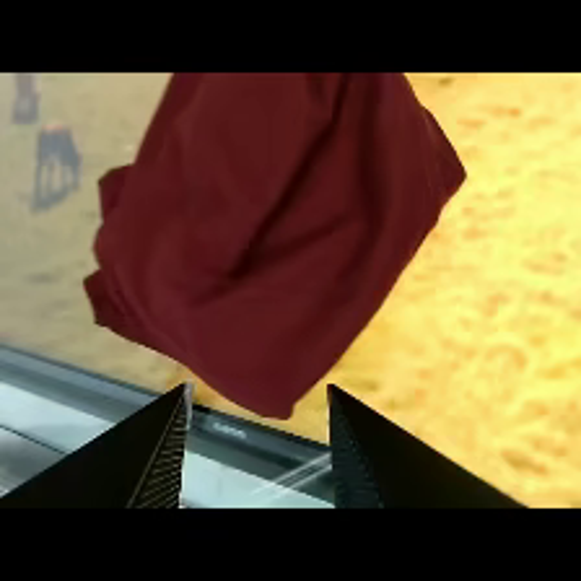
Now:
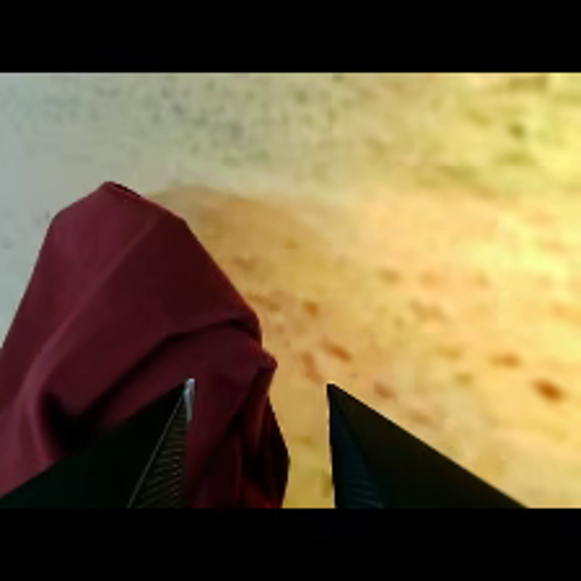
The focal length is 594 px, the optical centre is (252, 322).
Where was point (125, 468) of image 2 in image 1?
on the gripper
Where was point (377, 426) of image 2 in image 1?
on the gripper
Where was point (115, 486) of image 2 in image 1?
on the gripper
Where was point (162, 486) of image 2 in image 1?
on the gripper
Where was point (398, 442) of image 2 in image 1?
on the gripper
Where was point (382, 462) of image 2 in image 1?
on the gripper
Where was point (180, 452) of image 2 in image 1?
on the gripper
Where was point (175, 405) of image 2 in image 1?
on the gripper
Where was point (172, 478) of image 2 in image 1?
on the gripper
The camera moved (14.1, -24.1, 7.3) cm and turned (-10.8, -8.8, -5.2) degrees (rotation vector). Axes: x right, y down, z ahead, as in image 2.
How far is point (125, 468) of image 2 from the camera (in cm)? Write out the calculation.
In image 1: it moves with the camera, so can't triangulate
Depth ≈ 13.9 cm
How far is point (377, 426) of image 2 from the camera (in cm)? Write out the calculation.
In image 1: it moves with the camera, so can't triangulate
Depth ≈ 16.5 cm
